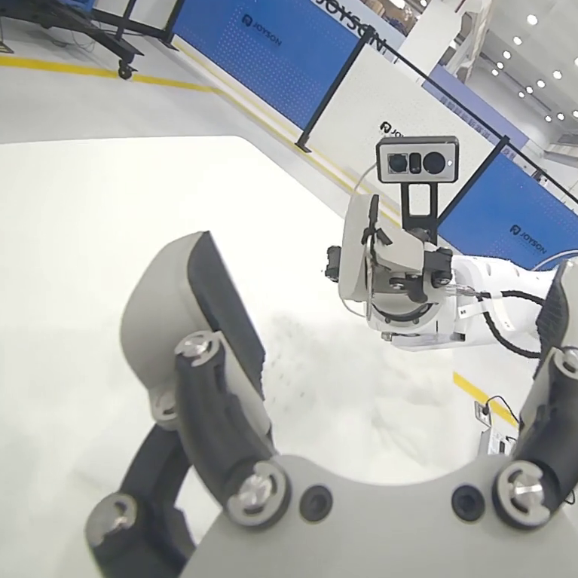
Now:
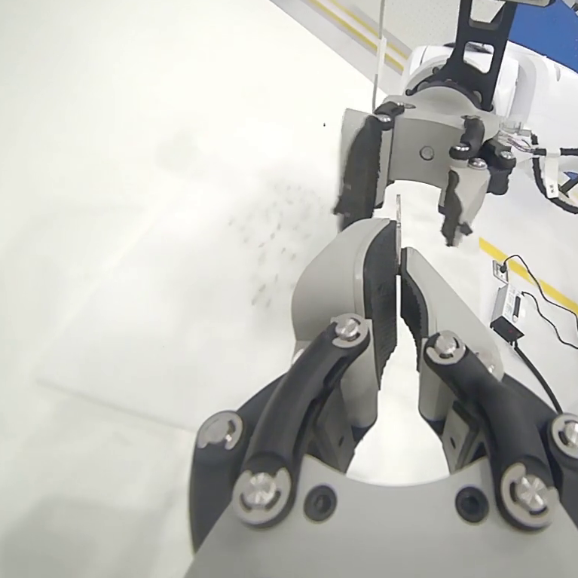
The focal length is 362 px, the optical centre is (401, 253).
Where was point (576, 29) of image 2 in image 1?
[536, 193]
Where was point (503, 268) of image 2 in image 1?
[486, 410]
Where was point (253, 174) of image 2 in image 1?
[262, 310]
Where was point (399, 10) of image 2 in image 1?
hidden
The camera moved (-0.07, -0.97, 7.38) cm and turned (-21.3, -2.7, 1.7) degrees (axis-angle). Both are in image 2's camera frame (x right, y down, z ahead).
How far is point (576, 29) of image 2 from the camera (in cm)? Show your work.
Match in image 1: (536, 193)
Lens distortion: too large to triangulate
Estimated depth ≈ 252.6 cm
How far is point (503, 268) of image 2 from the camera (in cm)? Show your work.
Match in image 1: (486, 410)
Lens distortion: small
Corrected for the turn = (486, 410) rotated by (21.3, 2.7, -1.7) degrees = (499, 265)
Shift in x = 499 - 503 = -4 px, too small to triangulate
Estimated depth ≈ 200.0 cm
